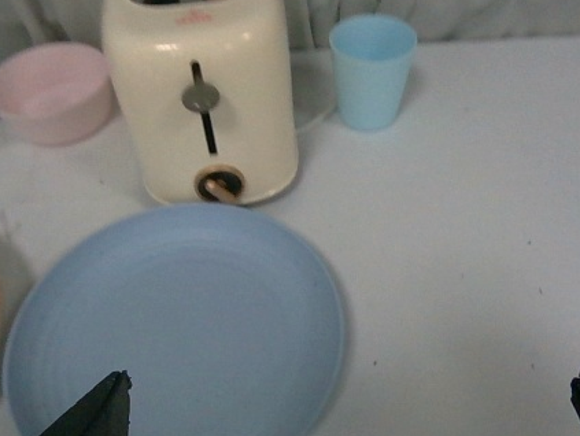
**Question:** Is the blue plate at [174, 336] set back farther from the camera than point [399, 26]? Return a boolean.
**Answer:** false

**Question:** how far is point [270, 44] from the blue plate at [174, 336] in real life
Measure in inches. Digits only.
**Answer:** 8.3

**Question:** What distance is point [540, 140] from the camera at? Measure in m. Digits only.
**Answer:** 0.512

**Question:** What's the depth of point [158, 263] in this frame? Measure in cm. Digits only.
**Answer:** 42.1

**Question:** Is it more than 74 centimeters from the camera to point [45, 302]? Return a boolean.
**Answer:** false

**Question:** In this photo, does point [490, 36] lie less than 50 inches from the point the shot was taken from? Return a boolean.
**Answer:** true

